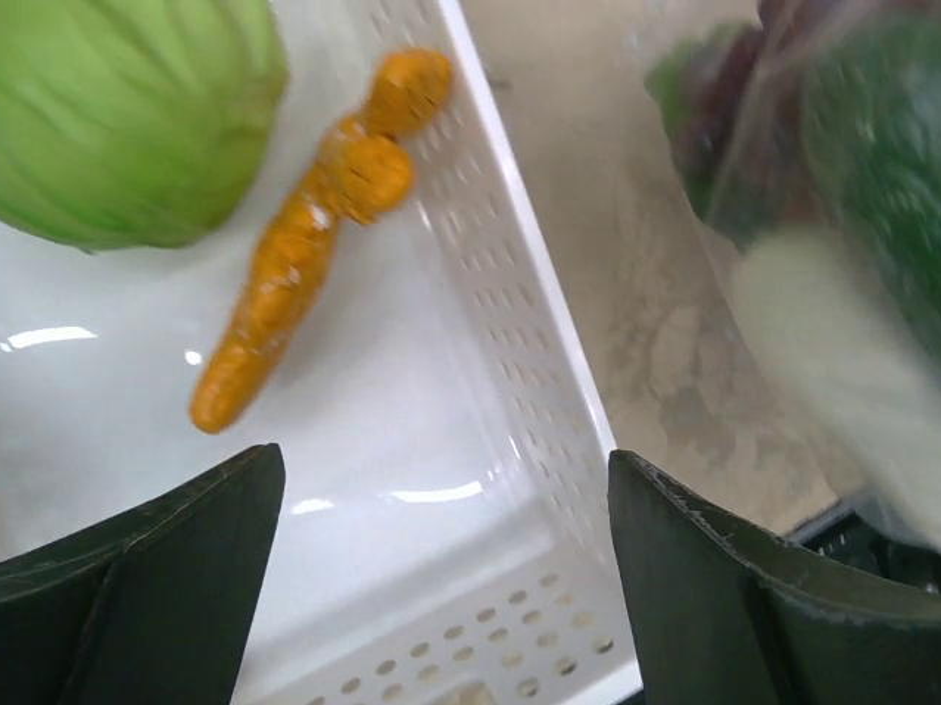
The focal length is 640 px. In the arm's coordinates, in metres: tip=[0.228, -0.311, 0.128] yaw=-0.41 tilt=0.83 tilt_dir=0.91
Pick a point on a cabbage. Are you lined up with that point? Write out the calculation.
Cabbage: at (92, 106)
Spot straight below the gripper: (382, 402)
Gap right in the image: about -0.078 m
Gap up in the image: about 0.082 m
Image right, in the arm's axes = (cos(yaw), sin(yaw)) = (cos(-0.41), sin(-0.41)) = (0.917, -0.399)
Image up, in the arm's axes = (-sin(yaw), cos(yaw)) = (0.399, 0.917)
Move = gap right * image right + gap up * image up = -0.078 * (0.917, -0.399) + 0.082 * (0.399, 0.917) = (-0.039, 0.106) m
New position = tip + move = (0.228, -0.311) + (-0.039, 0.106) = (0.189, -0.205) m
Length of the move = sqrt((-0.039)^2 + 0.106^2) = 0.113 m
Lined up (within 0.02 m)? 0.113 >= 0.02, so no
